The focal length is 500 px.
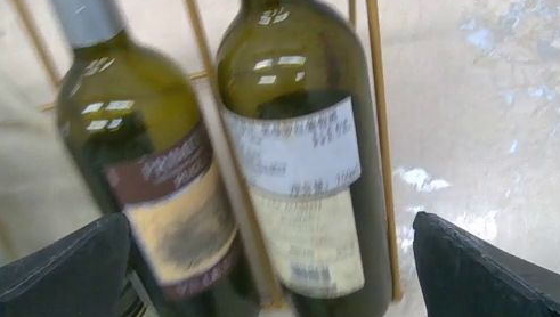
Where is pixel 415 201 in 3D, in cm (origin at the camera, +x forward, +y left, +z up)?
(37.4, -10.2, -3.2)

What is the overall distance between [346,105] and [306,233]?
2.92 inches

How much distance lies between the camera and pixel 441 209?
0.37 m

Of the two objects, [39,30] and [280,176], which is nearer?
[280,176]

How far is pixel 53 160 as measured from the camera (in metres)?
0.27

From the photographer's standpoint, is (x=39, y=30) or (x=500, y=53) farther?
(x=39, y=30)

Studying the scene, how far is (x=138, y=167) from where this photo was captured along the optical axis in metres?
0.24

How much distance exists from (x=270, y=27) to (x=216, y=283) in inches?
6.21

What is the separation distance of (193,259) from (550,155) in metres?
0.27

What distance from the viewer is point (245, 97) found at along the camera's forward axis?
0.727 feet

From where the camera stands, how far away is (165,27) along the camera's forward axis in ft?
1.42

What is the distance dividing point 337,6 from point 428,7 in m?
0.07

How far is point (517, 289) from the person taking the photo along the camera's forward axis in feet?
0.29

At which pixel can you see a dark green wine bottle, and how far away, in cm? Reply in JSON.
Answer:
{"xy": [305, 168], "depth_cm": 23.2}

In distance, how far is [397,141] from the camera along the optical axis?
1.261ft

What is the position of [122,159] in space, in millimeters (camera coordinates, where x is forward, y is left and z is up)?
(235, 75, 0)

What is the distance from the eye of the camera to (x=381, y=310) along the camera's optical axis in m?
0.32

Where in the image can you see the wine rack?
[376, 112]

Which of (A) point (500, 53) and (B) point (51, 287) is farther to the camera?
(A) point (500, 53)
